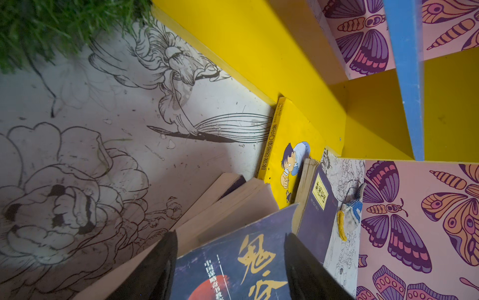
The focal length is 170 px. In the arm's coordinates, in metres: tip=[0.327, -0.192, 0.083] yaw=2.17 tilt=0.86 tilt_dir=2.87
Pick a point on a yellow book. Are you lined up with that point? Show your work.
Yellow book: pixel (295, 142)
Where the gripper would land if lowered straight down: (194, 223)
Error right in the picture ≈ 0.174 m
Error up in the picture ≈ 0.064 m
Picture right, in the arm's axes = (cos(yaw), sin(yaw)) = (cos(2.17), sin(2.17)) = (-0.564, 0.826)
Picture up, in the arm's axes = (-sin(yaw), cos(yaw)) = (-0.826, -0.564)
Move = error right × picture right + error up × picture up = 0.174 × (-0.564, 0.826) + 0.064 × (-0.826, -0.564) = (-0.151, 0.108) m
New position = tip + move = (0.327, -0.192) + (-0.151, 0.108) = (0.176, -0.084) m
Distance to move = √((-0.151)² + 0.108²) = 0.186 m
Lined up (within 0.02 m)? 0.186 ≥ 0.02, so no
